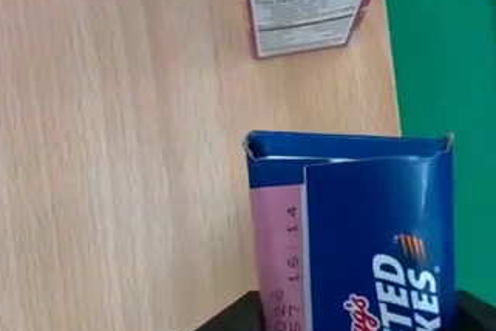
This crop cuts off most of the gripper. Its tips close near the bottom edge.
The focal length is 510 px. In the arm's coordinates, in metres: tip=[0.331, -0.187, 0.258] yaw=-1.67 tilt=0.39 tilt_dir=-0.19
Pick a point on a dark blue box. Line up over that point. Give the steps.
Dark blue box: pixel (360, 328)
Going straight down, the gripper lands at: (366, 318)
Error right in the image ~ -0.004 m
Error up in the image ~ 0.001 m
Image right, in the arm's axes = (cos(yaw), sin(yaw)) = (cos(-1.67), sin(-1.67)) = (-0.099, -0.995)
Image up, in the arm's axes = (-sin(yaw), cos(yaw)) = (0.995, -0.099)
Move = error right * image right + error up * image up = -0.004 * (-0.099, -0.995) + 0.001 * (0.995, -0.099) = (0.001, 0.004) m
Target = tip + move = (0.331, -0.187) + (0.001, 0.004) = (0.332, -0.183) m
Length of the move = sqrt(0.001**2 + 0.004**2) = 0.004 m
Already lined up (within 0.02 m)? 0.004 < 0.02, so yes
